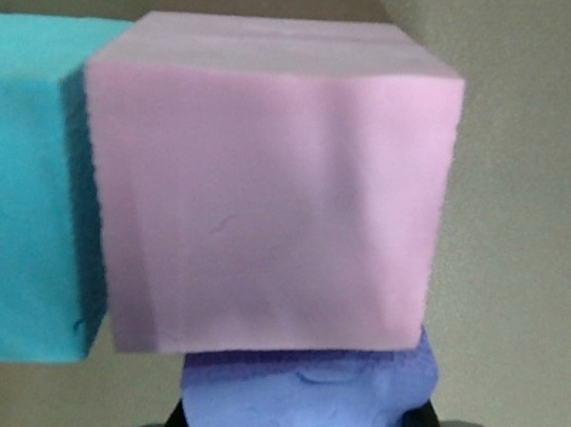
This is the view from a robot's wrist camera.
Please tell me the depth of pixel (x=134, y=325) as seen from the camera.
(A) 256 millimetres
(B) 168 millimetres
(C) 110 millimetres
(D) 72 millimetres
(C)
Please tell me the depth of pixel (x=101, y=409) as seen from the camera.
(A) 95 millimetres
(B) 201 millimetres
(B)
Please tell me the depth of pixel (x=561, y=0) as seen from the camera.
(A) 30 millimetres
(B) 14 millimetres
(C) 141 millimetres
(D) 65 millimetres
(C)
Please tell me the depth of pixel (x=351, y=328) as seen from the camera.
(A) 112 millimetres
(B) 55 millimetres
(A)
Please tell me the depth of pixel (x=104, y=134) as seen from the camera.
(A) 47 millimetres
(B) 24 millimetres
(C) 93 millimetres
(C)
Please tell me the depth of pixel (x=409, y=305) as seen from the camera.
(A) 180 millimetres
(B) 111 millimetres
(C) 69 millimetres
(B)
